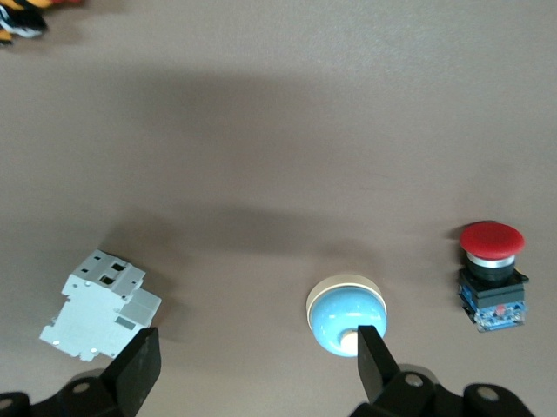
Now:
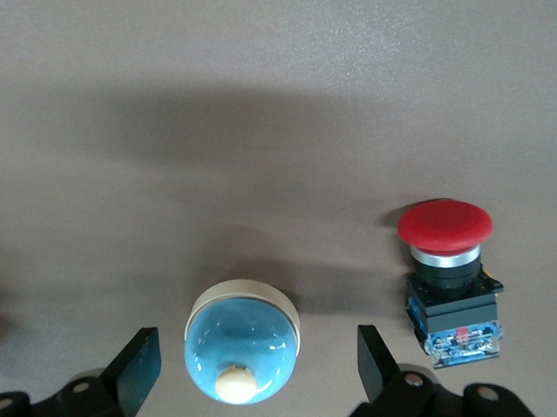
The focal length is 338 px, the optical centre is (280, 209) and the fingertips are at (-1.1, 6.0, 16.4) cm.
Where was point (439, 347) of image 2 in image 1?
[484, 318]
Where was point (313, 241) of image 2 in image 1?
[398, 248]
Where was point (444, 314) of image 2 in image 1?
[488, 296]
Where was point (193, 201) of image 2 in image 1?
[320, 223]
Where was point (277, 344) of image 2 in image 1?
[374, 315]
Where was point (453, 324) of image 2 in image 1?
[494, 303]
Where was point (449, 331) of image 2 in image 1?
[491, 307]
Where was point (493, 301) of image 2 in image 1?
[521, 288]
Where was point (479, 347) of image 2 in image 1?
[510, 318]
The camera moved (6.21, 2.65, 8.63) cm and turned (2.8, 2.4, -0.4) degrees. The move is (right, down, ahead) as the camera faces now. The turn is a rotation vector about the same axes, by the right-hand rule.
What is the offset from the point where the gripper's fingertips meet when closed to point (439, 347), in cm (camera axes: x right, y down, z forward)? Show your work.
Same point in image 1: (484, 318)
Lens distortion: small
Corrected for the turn = (484, 318) rotated by (-2.8, -2.4, 0.4) degrees = (468, 335)
Parallax in x = 468 - 439 = 29 px
Pixels from centre = 468 - 280 = 188 px
Depth = (focal length * move right - pixels from centre * move ahead) / parallax = (338 * 6.21 - 188 * 8.63) / 29 = (2098.98 - 1622.44) / 29 = 476.54 / 29 = 16.4 cm
Right of the camera = (x - centre x) * depth / focal length = (439 - 280) * 16.4 / 338 = 7.7 cm
Down from the camera = (y - centre y) * depth / focal length = (347 - 209) * 16.4 / 338 = 6.7 cm
Offset = (right, down, depth) - fingertips = (7.7, 6.7, 16.4) - (-1.1, 6.0, 16.4) = (8.8, 0.7, 0.0) cm
Would closing now pinch that exact spot? no
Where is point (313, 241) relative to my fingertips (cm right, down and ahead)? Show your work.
Same point in image 1: (398, 248)
Lens distortion: small
Corrected for the turn = (398, 248) rotated by (-2.8, -2.4, 0.4) degrees = (383, 265)
Parallax in x = 383 - 313 = 70 px
Pixels from centre = 383 - 280 = 103 px
Depth = (focal length * move right - pixels from centre * move ahead) / parallax = (338 * 6.21 - 103 * 8.63) / 70 = (2098.98 - 888.89) / 70 = 1210.09 / 70 = 17.3 cm
Right of the camera = (x - centre x) * depth / focal length = (313 - 280) * 17.3 / 338 = 1.7 cm
Down from the camera = (y - centre y) * depth / focal length = (241 - 209) * 17.3 / 338 = 1.6 cm
Offset = (right, down, depth) - fingertips = (1.7, 1.6, 17.3) - (-1.1, 6.0, 16.4) = (2.8, -4.4, 0.9) cm
Would closing now pinch that exact spot? no
